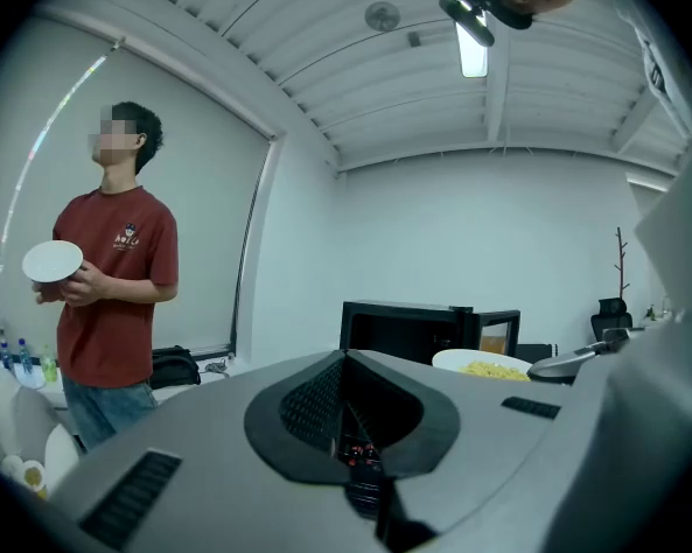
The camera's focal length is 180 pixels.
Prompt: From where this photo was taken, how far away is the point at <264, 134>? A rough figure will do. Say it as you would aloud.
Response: One hundred thirty-seven centimetres.

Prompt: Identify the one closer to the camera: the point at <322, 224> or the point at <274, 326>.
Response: The point at <274, 326>.

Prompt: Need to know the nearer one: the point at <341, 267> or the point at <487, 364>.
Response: The point at <487, 364>.

